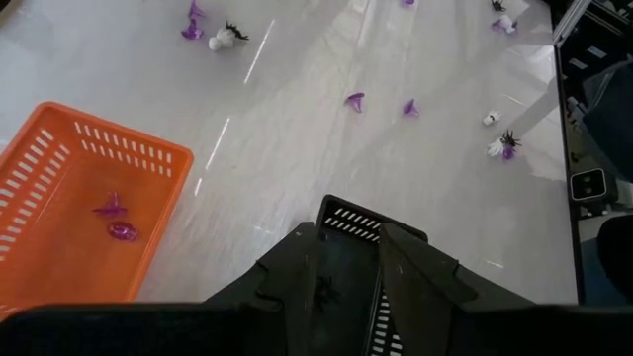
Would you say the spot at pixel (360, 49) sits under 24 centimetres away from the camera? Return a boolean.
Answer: false
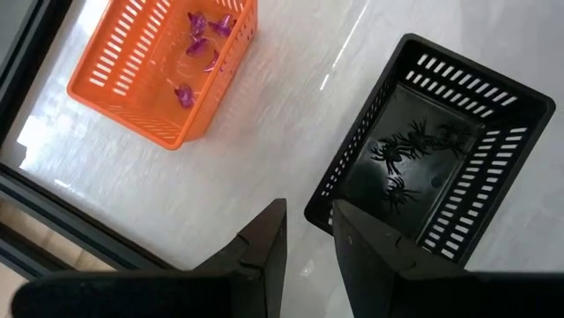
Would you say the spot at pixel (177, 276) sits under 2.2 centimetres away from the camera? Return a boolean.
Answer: false
